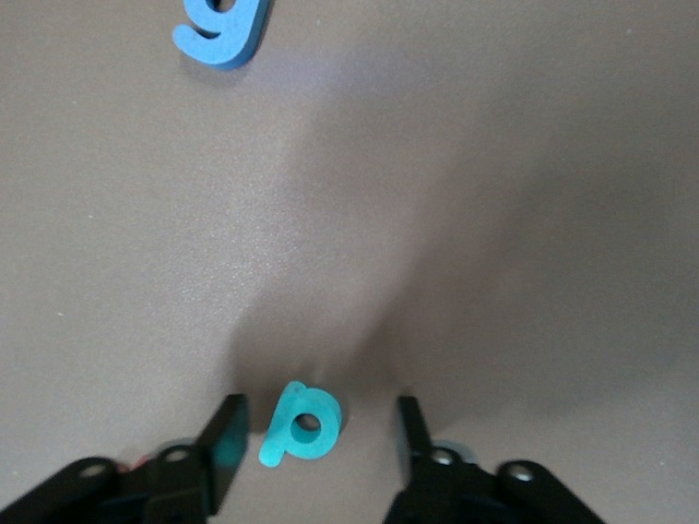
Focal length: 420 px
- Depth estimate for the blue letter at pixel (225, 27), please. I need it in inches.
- The distance from the camera to the blue letter at pixel (225, 27) is 5.1 inches.
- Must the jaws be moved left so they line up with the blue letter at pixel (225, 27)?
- yes
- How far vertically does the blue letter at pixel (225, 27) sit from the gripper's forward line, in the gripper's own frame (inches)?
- In the wrist view, the vertical jog that puts the tool tip in line with the blue letter at pixel (225, 27) is 5.3 inches up.
